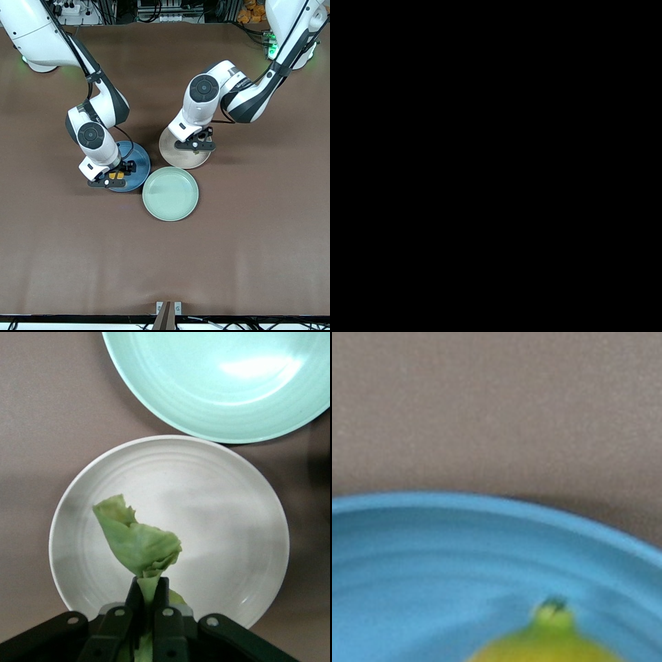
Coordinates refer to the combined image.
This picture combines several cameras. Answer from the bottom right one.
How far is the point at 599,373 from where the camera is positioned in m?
0.146

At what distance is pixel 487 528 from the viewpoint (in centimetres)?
12.9

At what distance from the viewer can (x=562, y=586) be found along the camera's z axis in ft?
0.431

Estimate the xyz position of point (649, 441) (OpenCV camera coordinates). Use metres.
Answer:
(0.034, -0.012, 0.145)

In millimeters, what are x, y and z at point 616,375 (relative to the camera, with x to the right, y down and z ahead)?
(27, -26, 146)

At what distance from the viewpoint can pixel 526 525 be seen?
0.123m

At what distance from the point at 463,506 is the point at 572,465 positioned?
35 mm

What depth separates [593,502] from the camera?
0.147 meters

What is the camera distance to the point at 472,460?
150 millimetres

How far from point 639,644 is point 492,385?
0.065 meters

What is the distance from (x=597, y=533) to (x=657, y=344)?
0.165ft

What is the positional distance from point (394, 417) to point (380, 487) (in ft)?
0.052

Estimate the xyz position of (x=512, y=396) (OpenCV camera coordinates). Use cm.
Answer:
(0.4, -2.2, 14.9)

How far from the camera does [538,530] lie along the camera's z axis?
124mm

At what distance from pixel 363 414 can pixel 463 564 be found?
4.3cm

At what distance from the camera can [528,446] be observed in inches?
5.85

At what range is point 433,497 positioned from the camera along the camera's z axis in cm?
12.2
